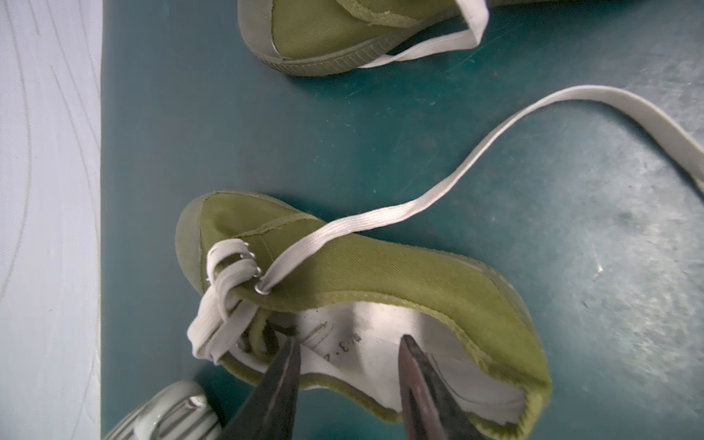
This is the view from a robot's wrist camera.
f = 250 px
**Based on the wrist camera, what up or down move of the end effector aligns it with the olive green canvas shoe at pixel column 309, row 37, in millimeters? Use signs: + is down.**
-110

**What is the depth gap between the gripper fingertips and the olive green canvas shoe at pixel column 309, row 37, along the approach direction only, in millimeters?**
116

**Please report the left/right offset of the olive green canvas shoe at pixel column 309, row 37 from the gripper. In millimeters, please. Use signs: + is left.**
+24

